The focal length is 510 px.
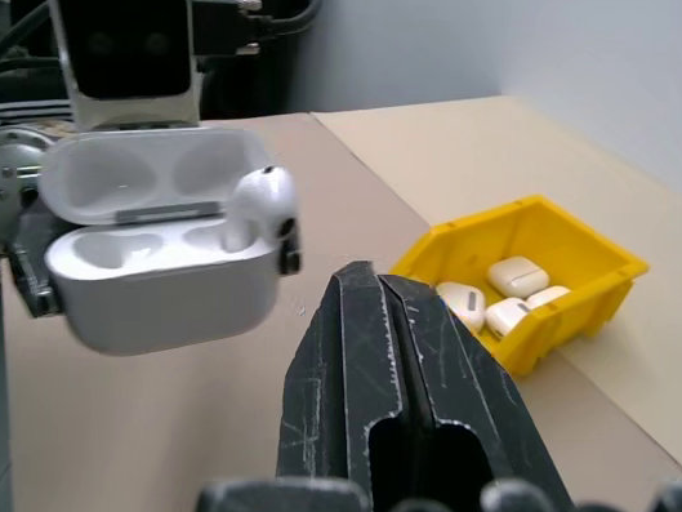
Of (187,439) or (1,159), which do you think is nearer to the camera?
(1,159)

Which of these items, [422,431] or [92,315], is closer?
[422,431]

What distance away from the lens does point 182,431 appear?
31.5 centimetres

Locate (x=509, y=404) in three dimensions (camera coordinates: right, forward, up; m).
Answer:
(0.021, 0.063, -0.018)

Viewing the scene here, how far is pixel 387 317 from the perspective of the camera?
7.2 cm

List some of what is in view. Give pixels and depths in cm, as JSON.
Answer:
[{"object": "glossy white case", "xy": [160, 248], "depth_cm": 11.8}]

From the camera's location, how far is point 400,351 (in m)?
0.069

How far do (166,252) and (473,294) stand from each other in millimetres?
321

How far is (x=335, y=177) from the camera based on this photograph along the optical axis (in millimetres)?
592

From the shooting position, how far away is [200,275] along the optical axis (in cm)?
11.4

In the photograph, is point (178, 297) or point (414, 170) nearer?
point (178, 297)

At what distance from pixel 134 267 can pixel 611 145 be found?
73.8cm

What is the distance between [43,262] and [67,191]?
0.017 metres

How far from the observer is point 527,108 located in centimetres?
81.7

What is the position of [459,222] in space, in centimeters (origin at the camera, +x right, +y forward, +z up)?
(9.4, 40.1, 2.7)

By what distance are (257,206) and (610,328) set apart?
38.7cm

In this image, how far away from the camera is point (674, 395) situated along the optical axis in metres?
0.365

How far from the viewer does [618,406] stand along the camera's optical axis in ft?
1.167
